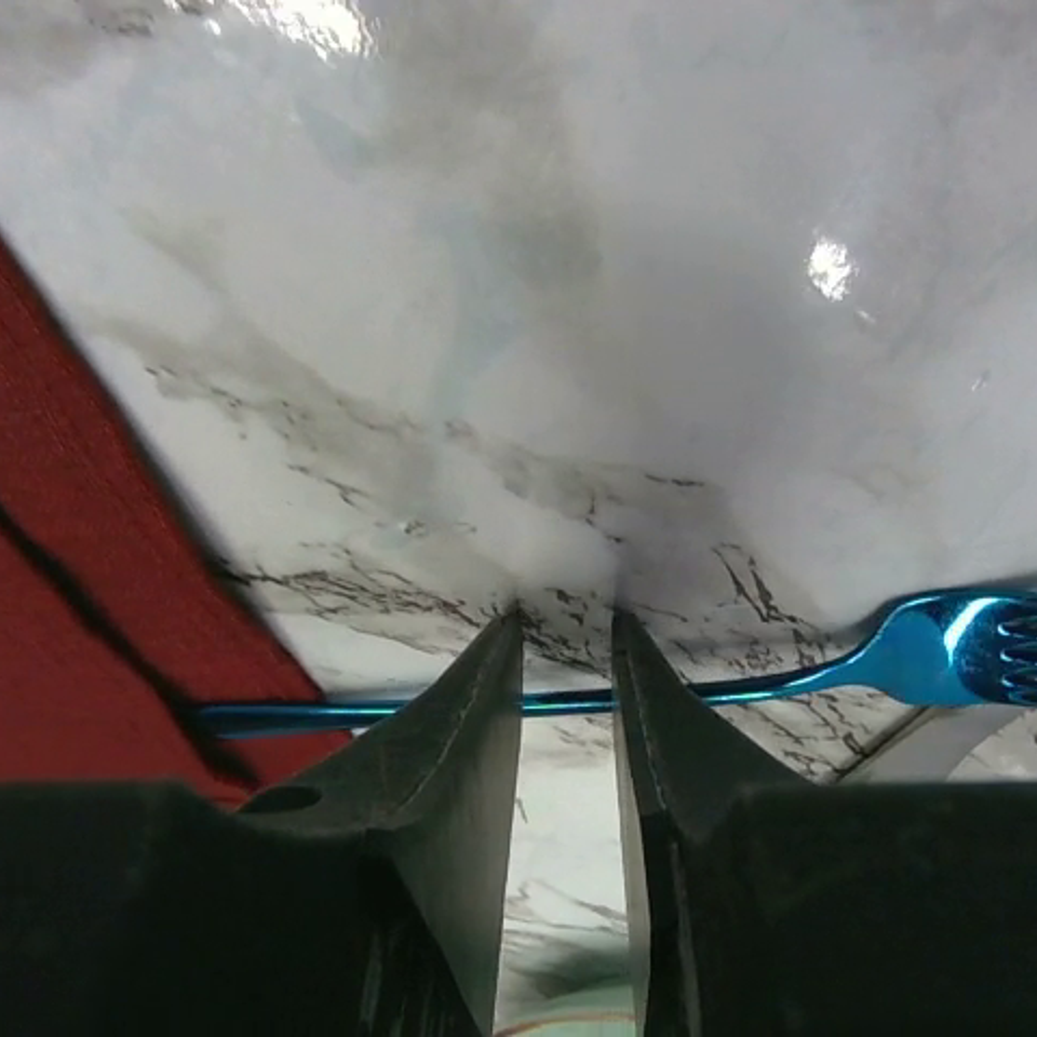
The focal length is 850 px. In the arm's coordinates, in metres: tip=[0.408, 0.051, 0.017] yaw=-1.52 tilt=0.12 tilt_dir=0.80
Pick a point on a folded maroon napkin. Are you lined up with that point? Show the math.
Folded maroon napkin: pixel (33, 543)
Where the gripper would land: (566, 627)
Gap right in the picture ≈ -0.091 m
Gap up in the picture ≈ 0.016 m
Picture right, in the arm's axes = (cos(yaw), sin(yaw)) = (cos(-1.52), sin(-1.52)) = (0.051, -0.999)
Picture up, in the arm's axes = (-sin(yaw), cos(yaw)) = (0.999, 0.051)
Move = gap right × picture right + gap up × picture up = -0.091 × (0.051, -0.999) + 0.016 × (0.999, 0.051) = (0.011, 0.092) m
New position = tip + move = (0.408, 0.051) + (0.011, 0.092) = (0.419, 0.143) m
Distance to move = √(0.011² + 0.092²) = 0.093 m
Lined up (within 0.02 m)? 0.093 ≥ 0.02, so no
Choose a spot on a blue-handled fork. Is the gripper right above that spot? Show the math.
Blue-handled fork: pixel (940, 651)
Where the gripper would land: (566, 627)
Gap right in the picture ≈ 0.063 m
Gap up in the picture ≈ 0.004 m
Picture right, in the arm's axes = (cos(yaw), sin(yaw)) = (cos(-1.52), sin(-1.52)) = (0.051, -0.999)
Picture up, in the arm's axes = (-sin(yaw), cos(yaw)) = (0.999, 0.051)
Move = gap right × picture right + gap up × picture up = 0.063 × (0.051, -0.999) + 0.004 × (0.999, 0.051) = (0.007, -0.063) m
New position = tip + move = (0.408, 0.051) + (0.007, -0.063) = (0.415, -0.012) m
Distance to move = √(0.007² + (-0.063)²) = 0.063 m
Lined up (within 0.02 m)? 0.063 ≥ 0.02, so no
